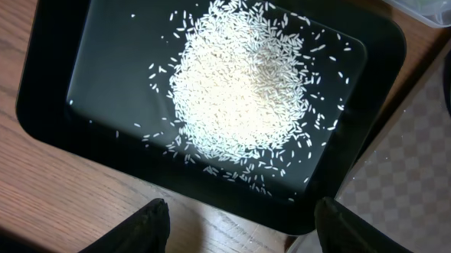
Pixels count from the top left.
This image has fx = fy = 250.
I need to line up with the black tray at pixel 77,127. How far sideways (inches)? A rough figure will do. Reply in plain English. With respect to the gripper tips, the lateral displacement of the black tray at pixel 77,127 is 6 in left.
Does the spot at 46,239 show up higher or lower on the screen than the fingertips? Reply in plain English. In the photo, the spot at 46,239 appears lower than the fingertips.
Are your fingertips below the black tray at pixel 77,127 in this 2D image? Yes.
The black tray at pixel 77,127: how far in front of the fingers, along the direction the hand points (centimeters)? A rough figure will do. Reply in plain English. Ignoring sideways offset, the black tray at pixel 77,127 is ahead of the fingertips along the gripper's axis by 14 cm.
